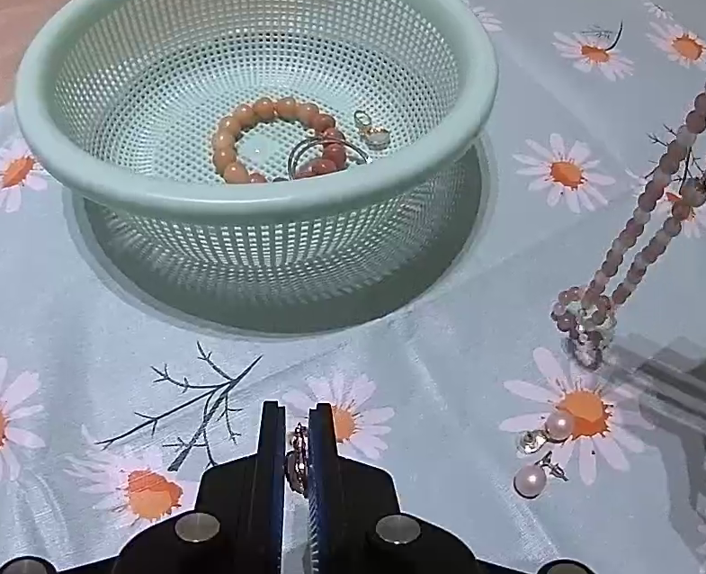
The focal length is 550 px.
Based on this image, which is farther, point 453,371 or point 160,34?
point 160,34

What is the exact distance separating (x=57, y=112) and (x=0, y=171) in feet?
0.29

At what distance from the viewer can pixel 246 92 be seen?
0.991ft

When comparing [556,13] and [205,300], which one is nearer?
[205,300]

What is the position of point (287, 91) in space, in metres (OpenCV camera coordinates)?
(-0.036, -0.113, 0.305)

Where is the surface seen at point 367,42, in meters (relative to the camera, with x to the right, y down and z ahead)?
(0.011, -0.138, 0.294)

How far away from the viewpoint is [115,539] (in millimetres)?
171

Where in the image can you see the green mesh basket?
(150, 165)

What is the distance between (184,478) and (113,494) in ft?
0.09

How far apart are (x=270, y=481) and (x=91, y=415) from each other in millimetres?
136

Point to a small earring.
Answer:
(296, 462)

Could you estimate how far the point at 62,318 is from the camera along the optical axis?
0.698 ft

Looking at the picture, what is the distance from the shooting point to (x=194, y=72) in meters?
0.30

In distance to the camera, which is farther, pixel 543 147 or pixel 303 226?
pixel 543 147

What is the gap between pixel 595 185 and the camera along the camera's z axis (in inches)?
10.84

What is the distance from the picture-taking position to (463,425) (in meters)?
0.21

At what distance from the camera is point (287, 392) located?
209 mm

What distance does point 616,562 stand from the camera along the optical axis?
0.569 feet

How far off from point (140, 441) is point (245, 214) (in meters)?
0.10

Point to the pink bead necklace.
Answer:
[630,225]
